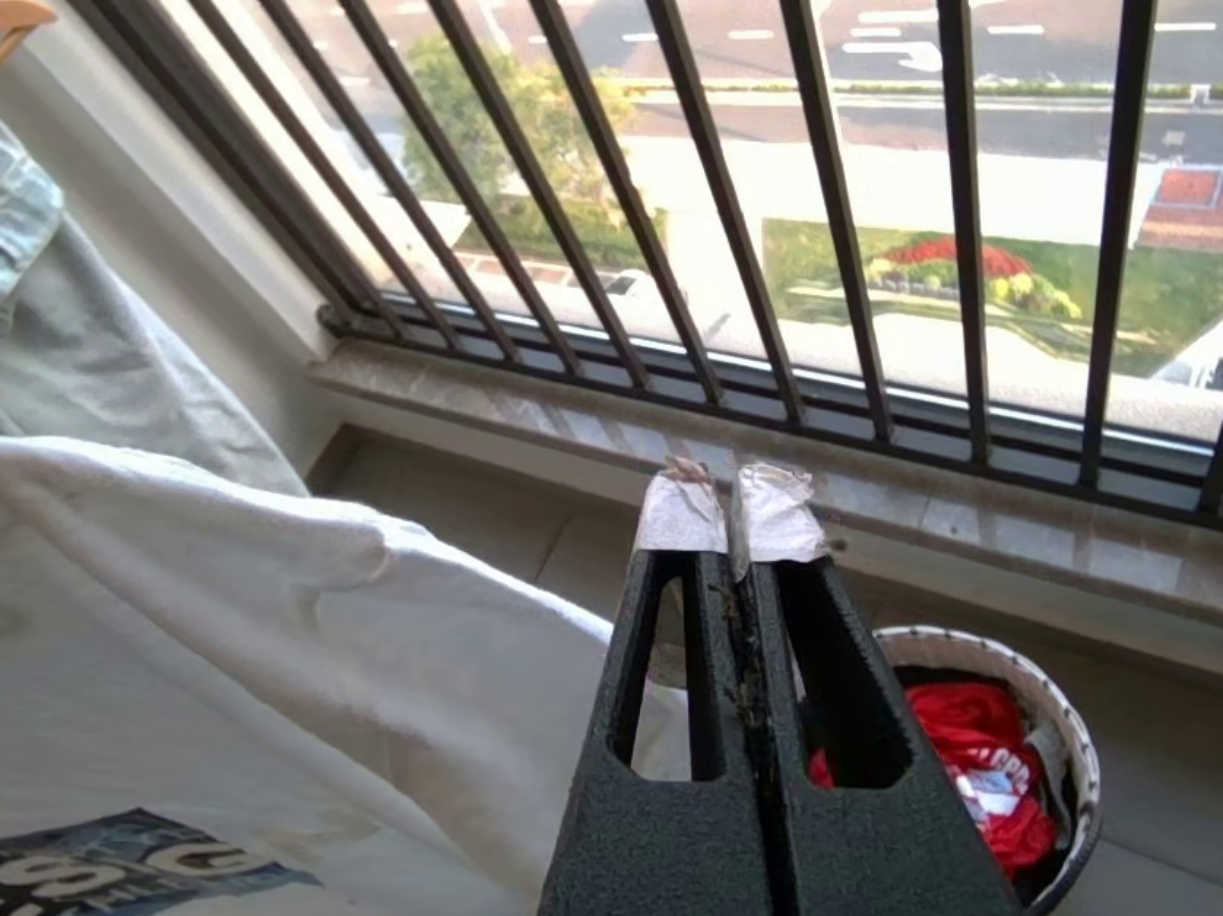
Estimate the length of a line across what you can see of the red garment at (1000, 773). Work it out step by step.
Physical size: about 20.1 cm
Edges: (949, 682), (1046, 853)
Apparent size = sqrt((1046 - 949)^2 + (853 - 682)^2) = 197 px
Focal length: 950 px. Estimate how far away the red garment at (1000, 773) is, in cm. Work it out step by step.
Distance from the camera = focal length * physical size / apparent size = 950 * 20.1 / 197 = 96.9 cm
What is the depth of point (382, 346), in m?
1.702
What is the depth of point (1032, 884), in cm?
93.3
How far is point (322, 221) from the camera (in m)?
1.553
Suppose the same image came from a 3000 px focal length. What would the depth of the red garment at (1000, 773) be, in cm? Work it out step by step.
Distance from the camera = focal length * physical size / apparent size = 3000 * 20.1 / 197 = 306.1 cm
